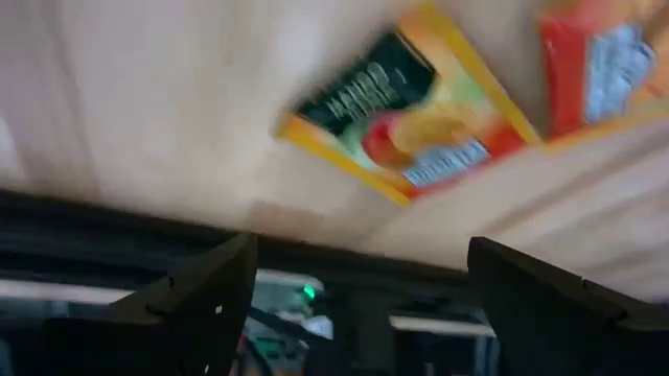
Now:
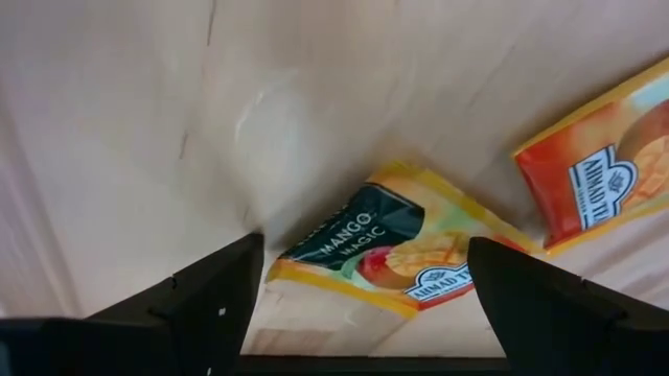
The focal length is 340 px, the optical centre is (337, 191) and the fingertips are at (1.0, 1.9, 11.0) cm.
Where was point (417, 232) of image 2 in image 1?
[426, 99]
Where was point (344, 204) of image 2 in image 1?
[361, 52]
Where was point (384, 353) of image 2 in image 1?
[371, 248]
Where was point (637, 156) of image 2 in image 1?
[657, 37]
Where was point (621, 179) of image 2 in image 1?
[635, 65]
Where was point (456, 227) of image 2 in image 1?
[464, 100]
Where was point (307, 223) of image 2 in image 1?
[321, 72]
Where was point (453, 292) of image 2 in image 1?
[448, 179]
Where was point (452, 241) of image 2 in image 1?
[456, 116]
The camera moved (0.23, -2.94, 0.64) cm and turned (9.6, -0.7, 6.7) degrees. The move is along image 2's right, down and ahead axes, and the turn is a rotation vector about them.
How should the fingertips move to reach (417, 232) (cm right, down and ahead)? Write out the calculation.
Same point in image 1: (426, 99)
Lens distortion: small
Without the rotation = (426, 99) rotated by (-9.6, 0.7, -6.7) degrees = (420, 148)
Parallax in y = 148 − 232 = -84 px
Pixels from centre = 148 − 191 = -43 px
Depth = (focal length × move down − pixels from centre × move ahead) ÷ parallax = (340 × (-2.94) − (-43) × 0.64) ÷ (-84) = (-999.6 − (-27.52)) ÷ (-84) = -972.08 ÷ (-84) = 11.6 cm
Right of the camera = (x − centre x) × depth ÷ focal length = (417 − 337) × 11.6 ÷ 340 = 2.7 cm
Down from the camera = (y − centre y) × depth ÷ focal length = (232 − 191) × 11.6 ÷ 340 = 1.4 cm
Offset = (right, down, depth) − fingertips = (2.7, 1.4, 11.6) − (1.0, 1.9, 11.0) = (1.7, -0.5, 0.6) cm
Between the fingers? maybe
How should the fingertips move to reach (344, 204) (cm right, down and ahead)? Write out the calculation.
Same point in image 1: (361, 52)
Lens distortion: small
Without the rotation = (361, 52) rotated by (-9.6, 0.7, -6.7) degrees = (351, 113)
Parallax in y = 113 − 204 = -91 px
Pixels from centre = 113 − 191 = -78 px
Depth = (focal length × move down − pixels from centre × move ahead) ÷ parallax = (340 × (-2.94) − (-78) × 0.64) ÷ (-91) = (-999.6 − (-49.92)) ÷ (-91) = -949.68 ÷ (-91) = 10.4 cm
Right of the camera = (x − centre x) × depth ÷ focal length = (344 − 337) × 10.4 ÷ 340 = 0.2 cm
Down from the camera = (y − centre y) × depth ÷ focal length = (204 − 191) × 10.4 ÷ 340 = 0.4 cm
Offset = (right, down, depth) − fingertips = (0.2, 0.4, 10.4) − (1.0, 1.9, 11.0) = (-0.8, -1.5, -0.6) cm
Between the fingers? maybe
